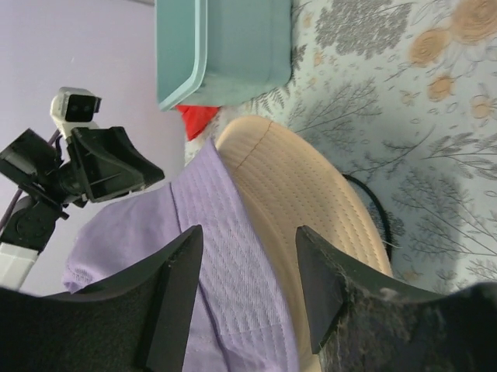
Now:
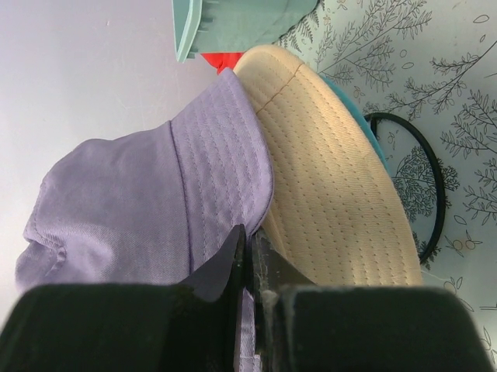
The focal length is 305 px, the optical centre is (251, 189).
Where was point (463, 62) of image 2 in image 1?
[404, 146]
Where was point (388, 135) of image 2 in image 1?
hidden
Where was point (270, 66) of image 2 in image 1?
[282, 144]
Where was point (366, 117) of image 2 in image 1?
hidden
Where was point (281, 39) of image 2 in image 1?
[252, 100]
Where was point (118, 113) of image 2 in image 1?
hidden
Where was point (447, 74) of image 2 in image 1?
[394, 152]
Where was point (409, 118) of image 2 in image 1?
[367, 181]
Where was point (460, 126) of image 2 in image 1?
[404, 190]
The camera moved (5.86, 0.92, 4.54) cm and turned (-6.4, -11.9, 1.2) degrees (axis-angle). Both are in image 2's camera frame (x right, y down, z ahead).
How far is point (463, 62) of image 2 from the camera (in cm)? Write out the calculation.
In image 1: (404, 146)
Lens distortion: small
Without the rotation = (404, 146) rotated by (6.4, 11.9, -1.2) degrees = (498, 97)
Parallax in x = 498 - 463 = 35 px
Pixels from centre = 498 - 251 = 247 px
Depth = (focal length × move right - pixels from centre × move ahead) / parallax = (305 × 5.86 - 247 × 4.54) / 35 = (1787.3 - 1121.38) / 35 = 665.92 / 35 = 19.0 cm
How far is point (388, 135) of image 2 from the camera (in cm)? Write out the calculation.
In image 1: hidden, so can't triangulate
Estimated depth ≈ 25.7 cm
